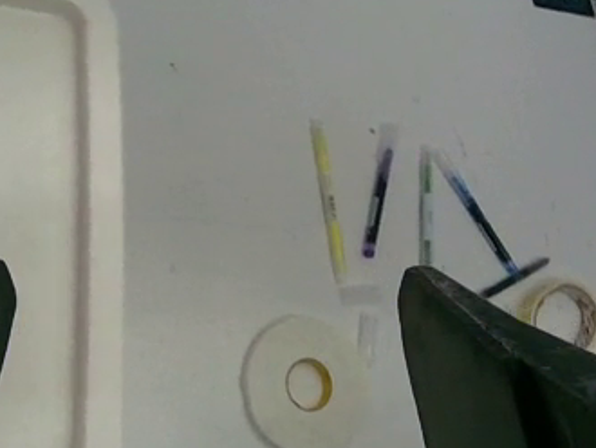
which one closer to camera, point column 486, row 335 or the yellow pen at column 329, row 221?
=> Point column 486, row 335.
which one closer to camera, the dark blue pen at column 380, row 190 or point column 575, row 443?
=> Point column 575, row 443.
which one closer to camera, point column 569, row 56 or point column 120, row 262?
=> Point column 120, row 262.
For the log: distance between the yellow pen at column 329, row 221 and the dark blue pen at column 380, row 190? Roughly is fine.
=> Approx. 0.07 m.
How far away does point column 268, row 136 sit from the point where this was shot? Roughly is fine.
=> Approx. 0.64 m.
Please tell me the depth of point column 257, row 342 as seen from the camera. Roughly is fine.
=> Approx. 0.58 m.
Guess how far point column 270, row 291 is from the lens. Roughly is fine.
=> Approx. 0.60 m.
